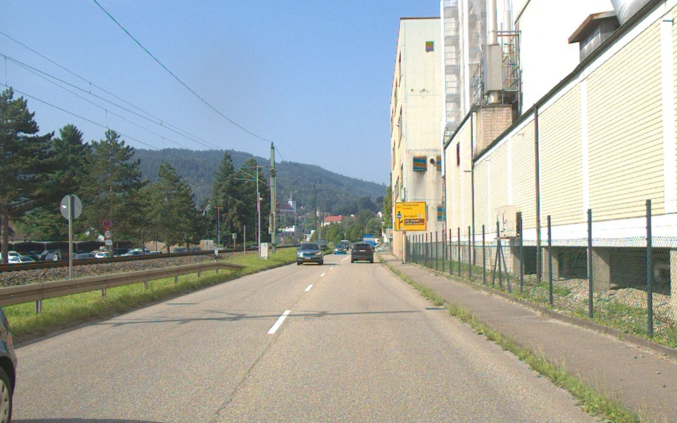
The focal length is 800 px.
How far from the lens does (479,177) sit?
36060 millimetres

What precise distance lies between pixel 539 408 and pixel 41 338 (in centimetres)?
451

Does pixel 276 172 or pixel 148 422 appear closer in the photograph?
pixel 148 422

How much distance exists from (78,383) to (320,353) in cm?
371

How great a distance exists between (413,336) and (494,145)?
18.8 meters

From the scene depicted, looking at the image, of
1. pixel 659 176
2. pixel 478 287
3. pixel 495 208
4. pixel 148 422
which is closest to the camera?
pixel 148 422

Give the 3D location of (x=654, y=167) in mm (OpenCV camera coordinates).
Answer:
(5266, -696, 13282)

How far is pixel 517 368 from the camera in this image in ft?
32.7

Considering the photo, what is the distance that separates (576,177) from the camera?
18.5 m

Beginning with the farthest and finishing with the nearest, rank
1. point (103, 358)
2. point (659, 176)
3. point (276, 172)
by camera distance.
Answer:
1. point (276, 172)
2. point (659, 176)
3. point (103, 358)

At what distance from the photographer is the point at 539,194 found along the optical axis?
2257 cm

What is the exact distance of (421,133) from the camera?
63.3 meters

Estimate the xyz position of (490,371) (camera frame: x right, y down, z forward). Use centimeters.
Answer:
(186, 187, 977)

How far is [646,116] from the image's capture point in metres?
13.6

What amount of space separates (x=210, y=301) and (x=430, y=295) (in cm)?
637

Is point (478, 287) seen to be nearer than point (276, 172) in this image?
Yes

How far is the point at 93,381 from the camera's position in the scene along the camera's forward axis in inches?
360

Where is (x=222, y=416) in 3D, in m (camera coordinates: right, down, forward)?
(-1.04, 1.75, 7.17)

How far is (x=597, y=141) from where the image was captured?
16.7 metres

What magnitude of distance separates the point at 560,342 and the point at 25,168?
5201 cm

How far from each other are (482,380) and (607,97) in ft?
28.5

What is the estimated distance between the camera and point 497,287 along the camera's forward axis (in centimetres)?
2195

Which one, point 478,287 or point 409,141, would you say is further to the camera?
point 409,141
